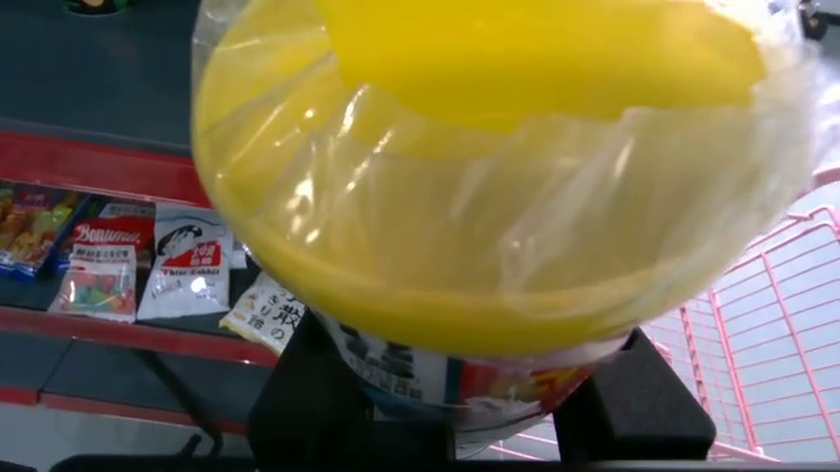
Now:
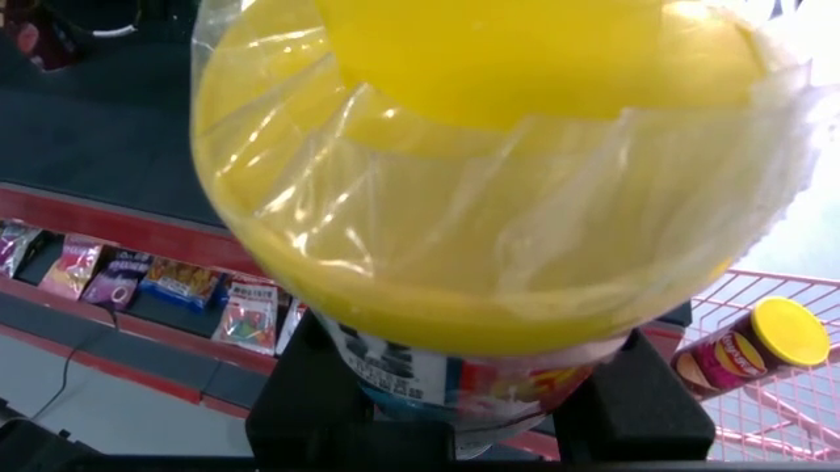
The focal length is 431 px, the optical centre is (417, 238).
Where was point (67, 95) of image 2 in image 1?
out of view
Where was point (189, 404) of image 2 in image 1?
[24, 407]
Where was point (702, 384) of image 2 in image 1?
hidden
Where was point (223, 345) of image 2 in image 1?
[67, 317]
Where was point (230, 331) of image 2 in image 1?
[73, 299]
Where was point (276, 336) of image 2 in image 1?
[136, 300]
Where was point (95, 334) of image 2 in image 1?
out of view
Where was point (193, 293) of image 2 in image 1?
[17, 259]
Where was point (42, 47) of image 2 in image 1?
out of view
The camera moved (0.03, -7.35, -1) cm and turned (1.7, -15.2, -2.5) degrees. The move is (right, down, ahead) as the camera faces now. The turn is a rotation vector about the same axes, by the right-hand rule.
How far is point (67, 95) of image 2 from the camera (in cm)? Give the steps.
Match in image 1: out of view, so can't triangulate
Depth ≈ 57.4 cm
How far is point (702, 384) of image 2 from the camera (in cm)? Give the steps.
Match in image 1: hidden, so can't triangulate
Depth ≈ 49.8 cm
